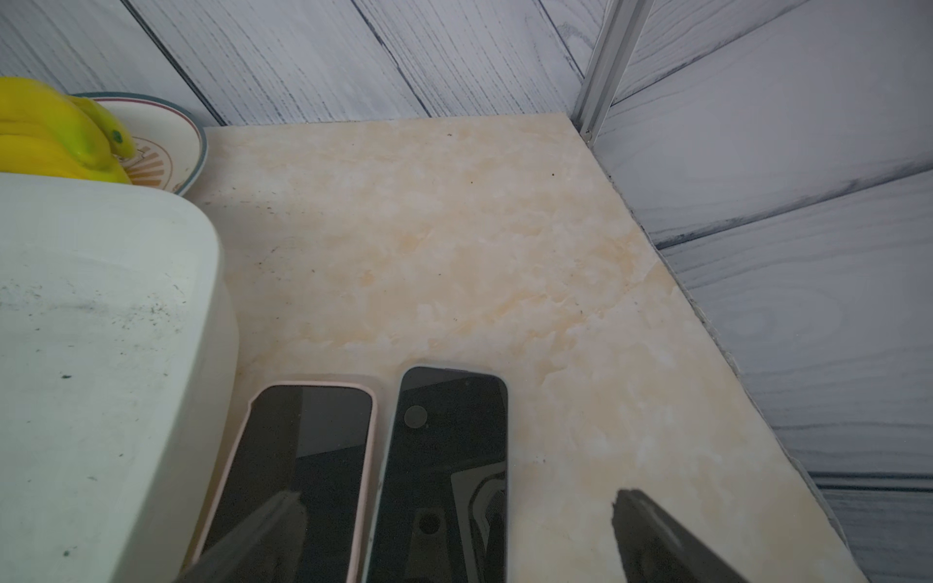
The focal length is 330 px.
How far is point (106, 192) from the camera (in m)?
0.17
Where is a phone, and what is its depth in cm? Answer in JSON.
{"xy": [439, 535], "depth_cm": 16.9}
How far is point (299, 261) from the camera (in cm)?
25.8
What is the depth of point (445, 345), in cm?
23.3
